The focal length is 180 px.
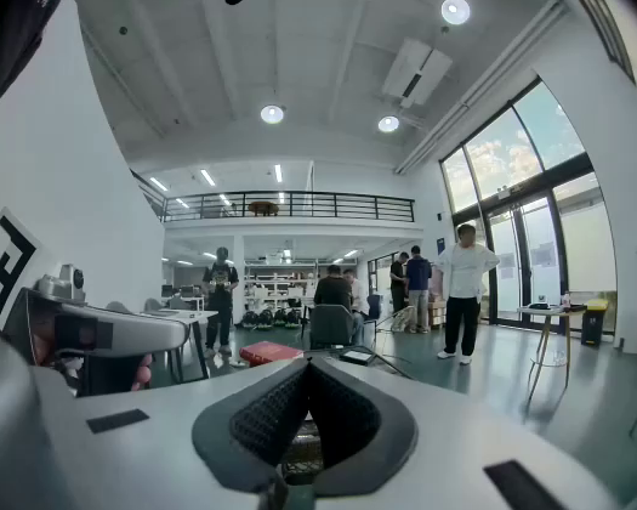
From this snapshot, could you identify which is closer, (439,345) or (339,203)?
(439,345)

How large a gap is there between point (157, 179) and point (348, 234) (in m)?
7.59

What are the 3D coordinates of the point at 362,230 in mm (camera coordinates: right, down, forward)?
(1163, -668, 4826)

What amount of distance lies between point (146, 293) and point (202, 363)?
1630 millimetres

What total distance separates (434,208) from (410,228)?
2.909 ft

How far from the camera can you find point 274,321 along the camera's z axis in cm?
394.3

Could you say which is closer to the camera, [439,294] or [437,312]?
[437,312]

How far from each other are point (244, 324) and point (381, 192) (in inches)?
210.64

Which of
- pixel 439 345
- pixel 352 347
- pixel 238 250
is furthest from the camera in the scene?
pixel 238 250

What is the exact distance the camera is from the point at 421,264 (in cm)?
317.9

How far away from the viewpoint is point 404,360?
79.78 inches

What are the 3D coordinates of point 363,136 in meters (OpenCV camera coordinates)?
(1.453, -3.794, 5.316)

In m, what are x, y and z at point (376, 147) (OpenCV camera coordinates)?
(1.873, -3.445, 5.361)

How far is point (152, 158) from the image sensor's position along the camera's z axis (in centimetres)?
424.2

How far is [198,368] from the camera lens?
1.68 meters

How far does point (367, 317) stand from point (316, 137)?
16.775ft

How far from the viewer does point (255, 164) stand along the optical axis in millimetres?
5774

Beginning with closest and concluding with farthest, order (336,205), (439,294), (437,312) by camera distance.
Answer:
(437,312)
(439,294)
(336,205)

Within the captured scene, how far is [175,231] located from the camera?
4.01 m

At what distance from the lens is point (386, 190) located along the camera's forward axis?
555.2 cm

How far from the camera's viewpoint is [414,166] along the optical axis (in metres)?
5.23

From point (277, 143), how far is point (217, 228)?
2.98 m

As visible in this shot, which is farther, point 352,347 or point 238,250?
point 238,250
